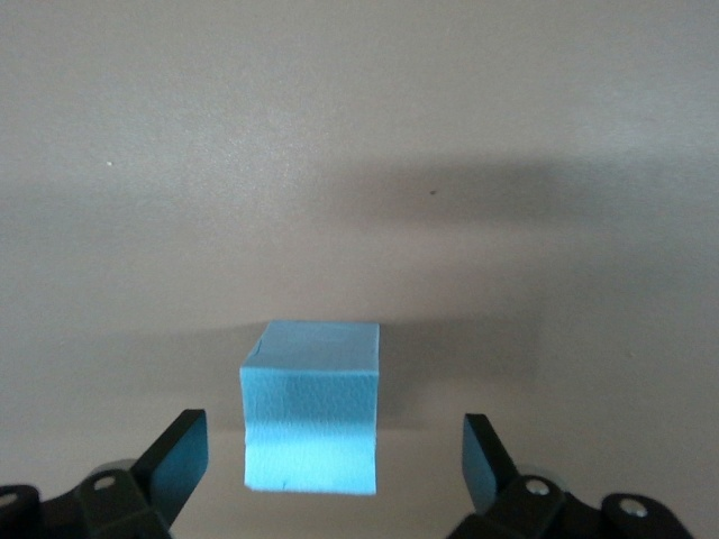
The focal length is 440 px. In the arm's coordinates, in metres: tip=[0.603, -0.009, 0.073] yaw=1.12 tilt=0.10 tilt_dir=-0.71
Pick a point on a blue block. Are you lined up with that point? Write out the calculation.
Blue block: at (310, 373)
Going straight down, the gripper lands at: (339, 417)
Offset right in the picture ≈ -0.011 m
Offset up in the picture ≈ 0.020 m
Picture right, in the arm's axes = (cos(yaw), sin(yaw)) = (cos(1.12), sin(1.12)) = (0.436, 0.900)
Picture up, in the arm's axes = (-sin(yaw), cos(yaw)) = (-0.900, 0.436)
Move = offset right · picture right + offset up · picture up = -0.011 · (0.436, 0.900) + 0.020 · (-0.900, 0.436) = (-0.023, -0.001) m
Goal = tip + move = (0.603, -0.009) + (-0.023, -0.001) = (0.580, -0.010) m
Length of the move = √((-0.023)² + (-0.001)²) = 0.023 m
Lined up (within 0.02 m)? 0.023 ≥ 0.02, so no
